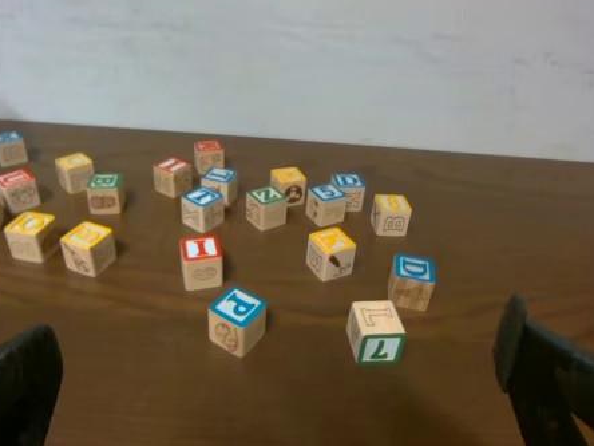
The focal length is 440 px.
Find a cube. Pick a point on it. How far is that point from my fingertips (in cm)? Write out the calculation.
Where the fingertips would meet: pixel (274, 365), depth ≈ 9.5 cm
Cube: pixel (240, 308), depth ≈ 29.2 cm
Forward = object depth − fingertip depth = 29.2 − 9.5 = 19.7 cm
Right of the fingertips ≈ -2.3 cm
Down from the fingertips ≈ 3.4 cm
Total distance = √(forward² + right² + down²) = √(19.7² + (-2.3)² + 3.4²) = 20.1 cm
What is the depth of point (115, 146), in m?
0.57
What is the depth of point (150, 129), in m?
0.62
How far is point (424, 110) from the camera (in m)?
0.59
